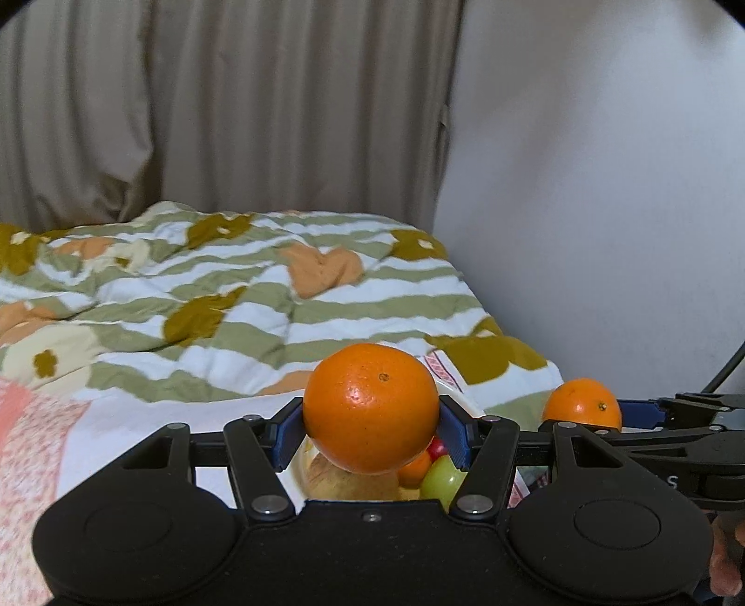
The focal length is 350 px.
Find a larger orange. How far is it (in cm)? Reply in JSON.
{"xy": [371, 404], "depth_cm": 12.1}
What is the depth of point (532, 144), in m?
0.793
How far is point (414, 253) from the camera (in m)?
1.042
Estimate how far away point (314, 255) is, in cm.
90.6
